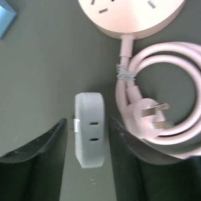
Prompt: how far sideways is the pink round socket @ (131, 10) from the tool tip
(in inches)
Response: 1.5 in to the right.

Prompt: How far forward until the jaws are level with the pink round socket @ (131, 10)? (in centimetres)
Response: 6.9 cm.

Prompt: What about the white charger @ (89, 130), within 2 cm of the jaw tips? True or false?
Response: True.

